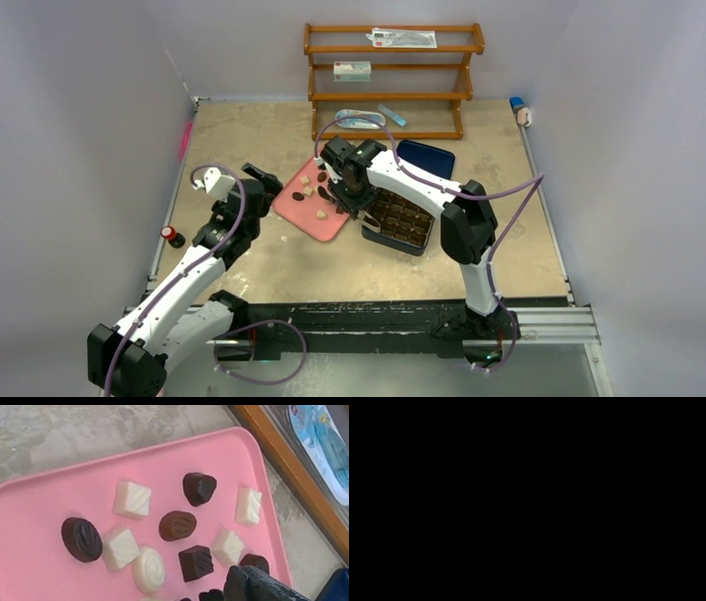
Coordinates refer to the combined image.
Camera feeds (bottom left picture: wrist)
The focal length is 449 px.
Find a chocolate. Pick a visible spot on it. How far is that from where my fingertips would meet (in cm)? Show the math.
Where the fingertips would meet: at (99, 577), depth ~ 14.8 cm
Chocolate: at (148, 569), depth ~ 35.7 cm
Ahead = object depth - fingertip depth = 35.7 - 14.8 = 20.9 cm
Right of the fingertips ~ 2.8 cm
Down from the fingertips ~ 2.9 cm
Total distance = sqrt(ahead**2 + right**2 + down**2) = sqrt(20.9**2 + 2.8**2 + 2.9**2) = 21.3 cm
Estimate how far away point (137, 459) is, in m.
0.374
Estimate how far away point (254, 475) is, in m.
0.462
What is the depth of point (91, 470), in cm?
34.6
